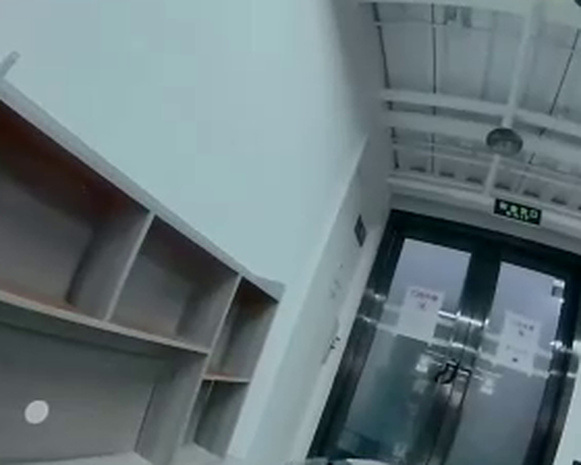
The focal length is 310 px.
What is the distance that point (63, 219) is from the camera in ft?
1.719

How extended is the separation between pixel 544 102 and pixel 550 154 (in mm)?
328

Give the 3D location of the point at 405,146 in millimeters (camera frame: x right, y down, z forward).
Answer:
(894, -713, 2434)

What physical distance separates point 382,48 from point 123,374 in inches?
82.88

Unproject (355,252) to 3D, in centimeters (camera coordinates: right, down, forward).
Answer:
(48.4, 13.8, 230.7)

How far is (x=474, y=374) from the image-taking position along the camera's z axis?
207.7cm

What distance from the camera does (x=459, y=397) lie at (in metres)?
2.031

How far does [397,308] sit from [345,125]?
1686mm

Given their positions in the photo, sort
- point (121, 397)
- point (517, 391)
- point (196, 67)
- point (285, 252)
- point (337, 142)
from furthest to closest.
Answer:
point (517, 391) > point (337, 142) > point (285, 252) > point (196, 67) > point (121, 397)

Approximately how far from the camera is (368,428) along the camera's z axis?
2170 mm

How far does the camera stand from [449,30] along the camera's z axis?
152.4cm

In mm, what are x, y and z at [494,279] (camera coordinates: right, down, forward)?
(1788, 340, 2395)

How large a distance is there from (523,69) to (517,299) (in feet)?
6.162

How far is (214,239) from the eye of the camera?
2.960ft

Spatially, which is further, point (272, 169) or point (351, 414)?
point (351, 414)

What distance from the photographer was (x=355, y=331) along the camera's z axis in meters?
2.563

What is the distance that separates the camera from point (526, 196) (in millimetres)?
2267

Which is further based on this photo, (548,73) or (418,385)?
(418,385)

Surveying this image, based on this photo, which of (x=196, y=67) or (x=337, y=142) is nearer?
(x=196, y=67)

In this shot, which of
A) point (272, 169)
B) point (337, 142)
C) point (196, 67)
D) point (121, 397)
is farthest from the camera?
point (337, 142)

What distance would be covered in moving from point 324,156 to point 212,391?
107.9 cm

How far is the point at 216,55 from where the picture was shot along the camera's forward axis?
77.7 centimetres

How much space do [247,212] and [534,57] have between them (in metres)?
1.725
